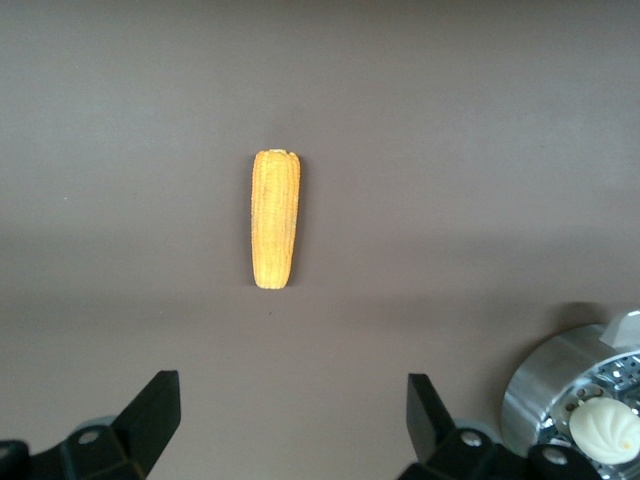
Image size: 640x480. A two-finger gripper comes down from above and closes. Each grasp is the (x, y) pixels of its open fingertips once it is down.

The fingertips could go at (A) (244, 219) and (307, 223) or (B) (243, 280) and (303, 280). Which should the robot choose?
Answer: A

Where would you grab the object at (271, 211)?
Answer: [[246, 218], [306, 220]]

